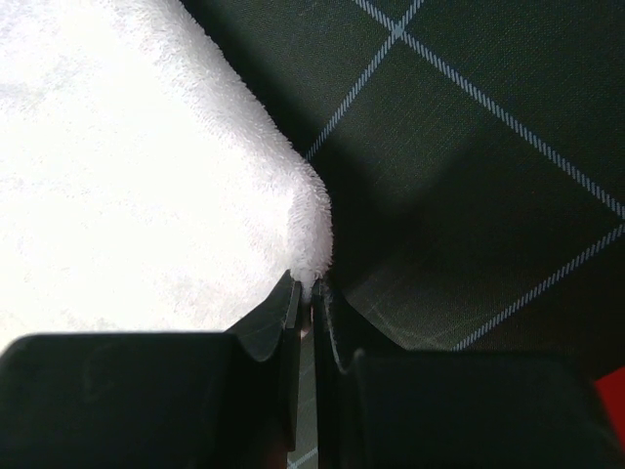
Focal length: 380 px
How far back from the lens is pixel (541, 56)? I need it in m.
0.126 m

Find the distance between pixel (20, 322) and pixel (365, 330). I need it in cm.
30.6 cm

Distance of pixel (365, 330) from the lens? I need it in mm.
89 mm

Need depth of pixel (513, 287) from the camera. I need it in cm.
15.1 cm

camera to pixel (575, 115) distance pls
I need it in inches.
5.0 in

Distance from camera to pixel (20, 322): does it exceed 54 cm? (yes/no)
No

